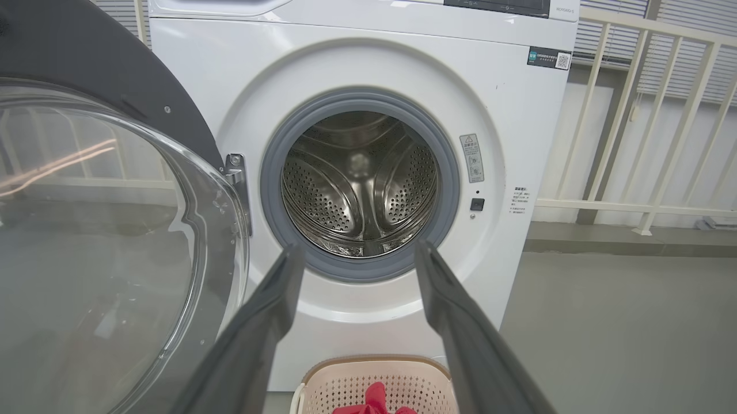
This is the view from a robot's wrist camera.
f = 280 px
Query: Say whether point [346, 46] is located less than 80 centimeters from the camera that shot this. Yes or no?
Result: yes
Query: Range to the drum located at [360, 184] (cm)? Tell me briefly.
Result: About 82.0 centimeters.
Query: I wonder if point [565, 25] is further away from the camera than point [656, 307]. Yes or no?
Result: no
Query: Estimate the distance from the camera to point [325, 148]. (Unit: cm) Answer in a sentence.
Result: I'd say 77.6 centimeters.
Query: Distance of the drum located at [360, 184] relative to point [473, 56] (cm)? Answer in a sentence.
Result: The distance is about 49.1 centimeters.
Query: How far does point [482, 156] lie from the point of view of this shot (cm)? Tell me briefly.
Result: Close to 44.7 centimeters.
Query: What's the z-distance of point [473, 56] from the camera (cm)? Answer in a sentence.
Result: It's about 38.5 centimeters away.
